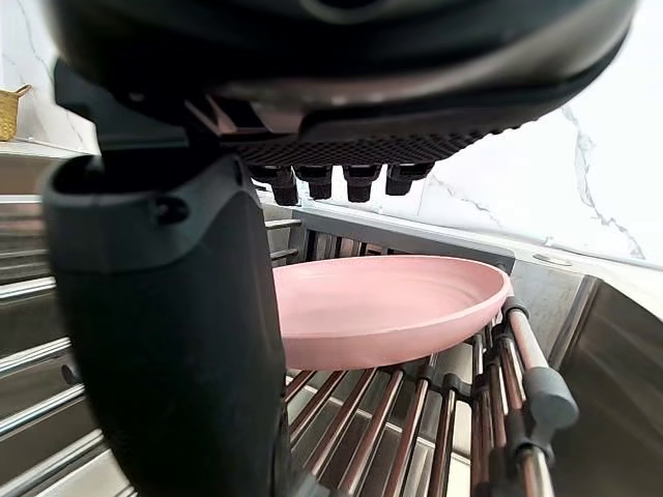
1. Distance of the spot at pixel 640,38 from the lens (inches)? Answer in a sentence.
The spot at pixel 640,38 appears at a camera distance of 12.6 in.
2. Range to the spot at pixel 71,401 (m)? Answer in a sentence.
The spot at pixel 71,401 sits 0.153 m from the camera.
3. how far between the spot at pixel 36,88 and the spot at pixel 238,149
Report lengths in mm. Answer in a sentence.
The distance separating the spot at pixel 36,88 and the spot at pixel 238,149 is roughly 1007 mm.
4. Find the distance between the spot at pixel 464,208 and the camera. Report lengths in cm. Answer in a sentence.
From where the picture was taken, the spot at pixel 464,208 is about 41.4 cm away.
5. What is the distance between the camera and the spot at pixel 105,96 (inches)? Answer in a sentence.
Measured from the camera, the spot at pixel 105,96 is 1.9 in away.
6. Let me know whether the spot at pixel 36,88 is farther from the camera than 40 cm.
Yes
